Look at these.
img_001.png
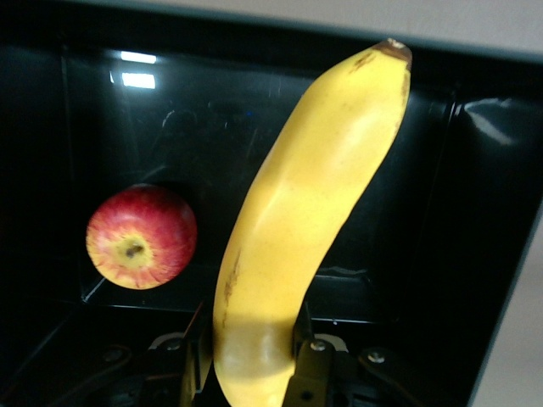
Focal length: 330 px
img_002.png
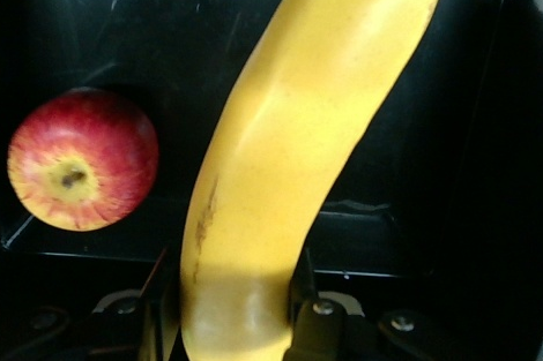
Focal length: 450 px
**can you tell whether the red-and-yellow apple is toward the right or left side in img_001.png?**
left

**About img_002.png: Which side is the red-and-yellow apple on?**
left

